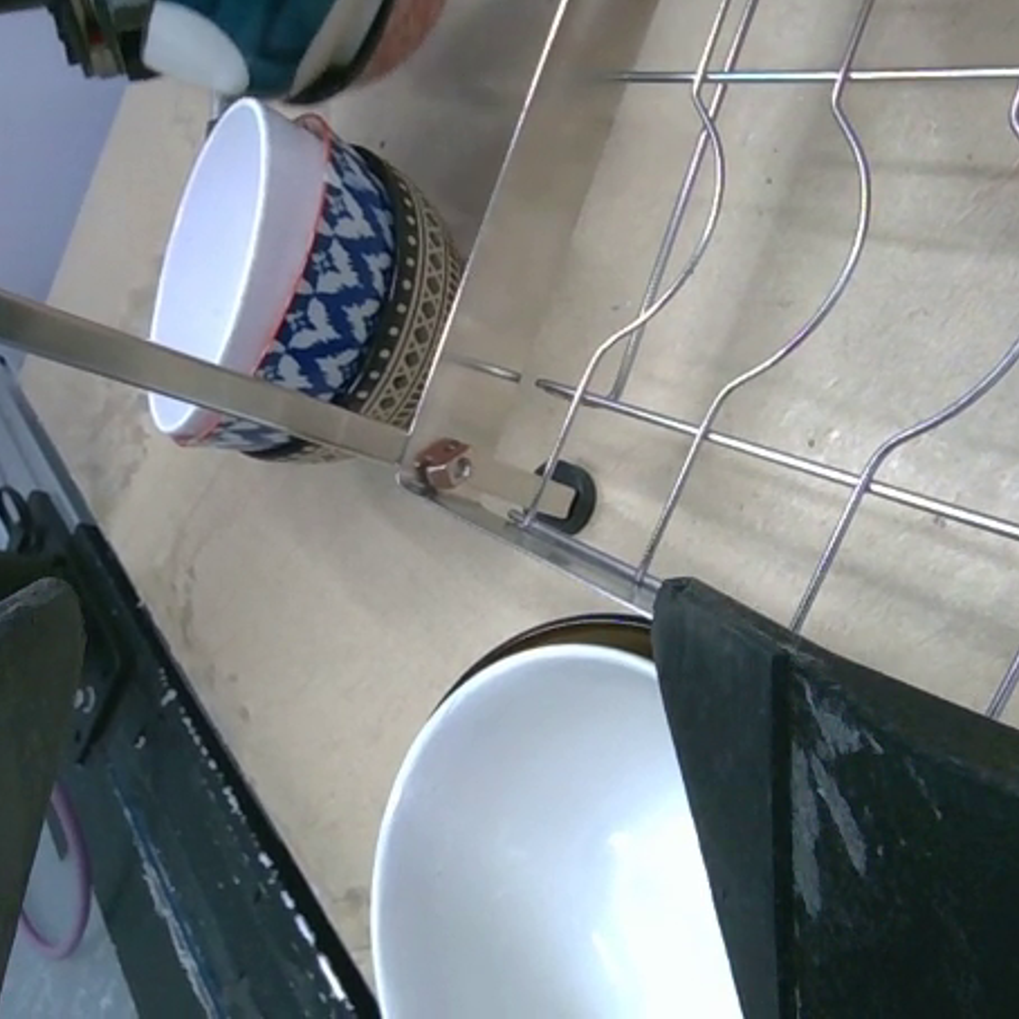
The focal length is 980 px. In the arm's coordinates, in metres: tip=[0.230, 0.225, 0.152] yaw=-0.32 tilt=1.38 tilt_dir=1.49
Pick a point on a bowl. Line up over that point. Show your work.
Bowl: pixel (539, 883)
Spot straight below the gripper: (631, 650)
Offset right in the picture: about -0.063 m
Offset up in the picture: about -0.043 m
Picture right, in the arm's axes = (cos(yaw), sin(yaw)) = (cos(-0.32), sin(-0.32)) = (0.949, -0.315)
Picture up, in the arm's axes = (-sin(yaw), cos(yaw)) = (0.315, 0.949)
Move = offset right * picture right + offset up * picture up = -0.063 * (0.949, -0.315) + (-0.043) * (0.315, 0.949) = (-0.073, -0.021) m
New position = tip + move = (0.230, 0.225) + (-0.073, -0.021) = (0.157, 0.204) m
Distance to move = sqrt((-0.073)^2 + (-0.021)^2) = 0.076 m
Lined up before moving (within 0.02 m)? 0.076 >= 0.02, so no
